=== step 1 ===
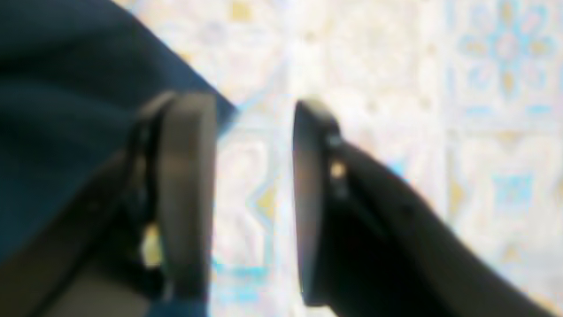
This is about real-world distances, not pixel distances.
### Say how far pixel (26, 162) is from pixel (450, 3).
Somewhere around 0.232 metres.

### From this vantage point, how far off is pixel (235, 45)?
Maybe 0.240 metres.

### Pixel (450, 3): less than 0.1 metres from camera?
No

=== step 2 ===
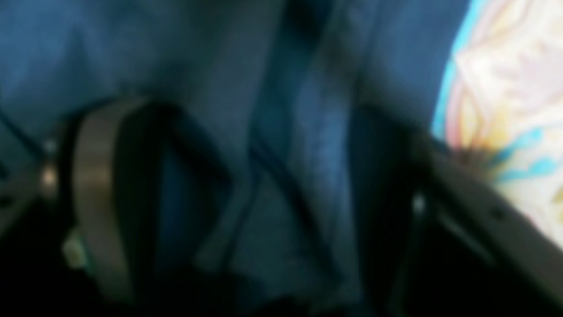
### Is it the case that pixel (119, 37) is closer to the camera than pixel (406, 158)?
No

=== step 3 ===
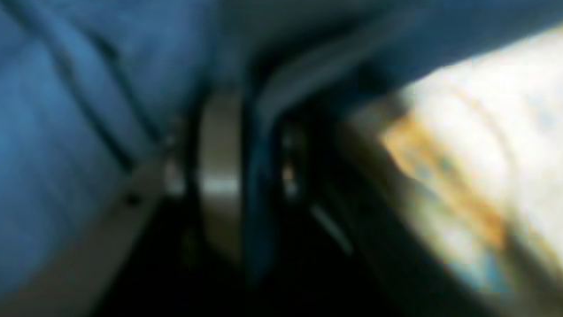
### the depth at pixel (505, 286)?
0.126 metres.

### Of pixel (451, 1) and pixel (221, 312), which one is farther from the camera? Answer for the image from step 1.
Pixel (451, 1) is further away.

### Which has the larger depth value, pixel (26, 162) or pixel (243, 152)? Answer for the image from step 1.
Pixel (243, 152) is the more distant one.

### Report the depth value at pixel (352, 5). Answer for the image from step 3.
About 0.111 metres from the camera.

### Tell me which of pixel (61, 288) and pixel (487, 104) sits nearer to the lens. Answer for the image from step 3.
I'd say pixel (61, 288).

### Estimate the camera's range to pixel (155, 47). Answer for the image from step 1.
Approximately 0.223 metres.

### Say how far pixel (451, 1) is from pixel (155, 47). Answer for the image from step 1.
Somewhere around 0.166 metres.

